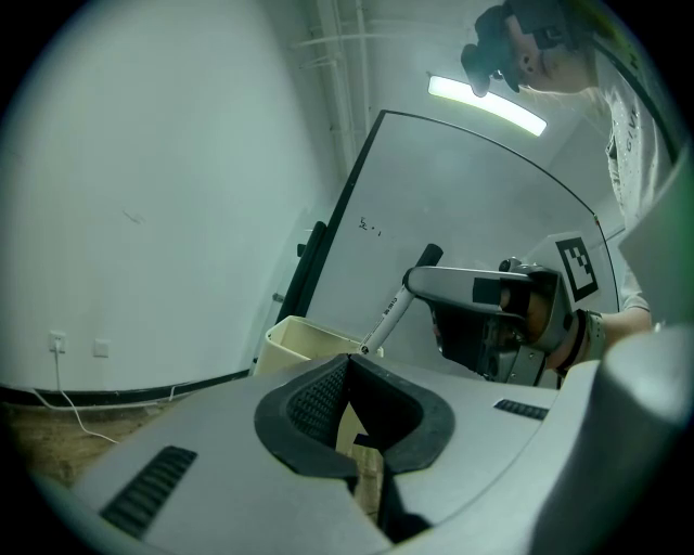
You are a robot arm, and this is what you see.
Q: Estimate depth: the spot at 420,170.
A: 13.4 in.
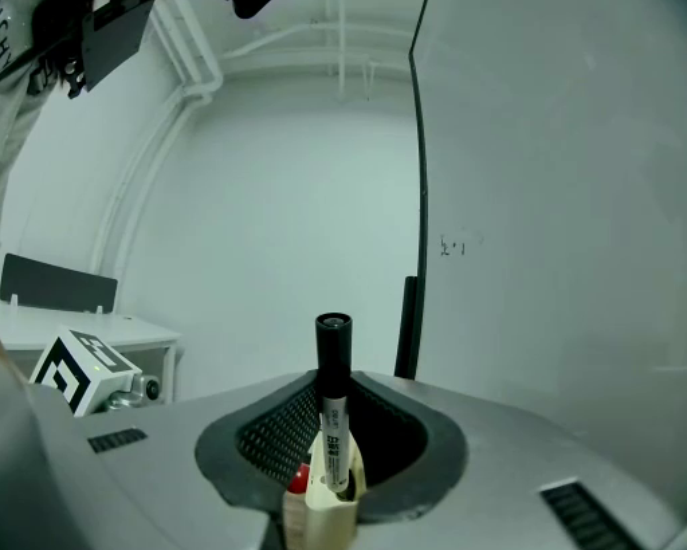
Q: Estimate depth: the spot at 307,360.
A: 50.2 in.
